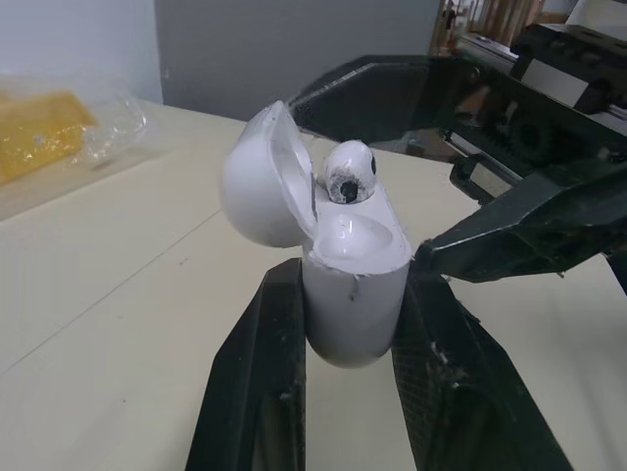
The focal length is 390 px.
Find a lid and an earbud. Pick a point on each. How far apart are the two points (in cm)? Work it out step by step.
Lid: at (266, 185), depth ≈ 6.9 cm
Earbud: at (349, 169), depth ≈ 7.6 cm
Offset in the image plane ≈ 1.6 cm
Depth offset = 7.6 - 6.9 = 0.7 cm
Total distance = sqrt(offset in the image plane^2 + depth offset^2) = sqrt(1.6^2 + 0.7^2) = 1.7 cm
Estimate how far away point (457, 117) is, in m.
0.131
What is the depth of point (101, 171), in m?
0.456
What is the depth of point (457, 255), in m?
0.086
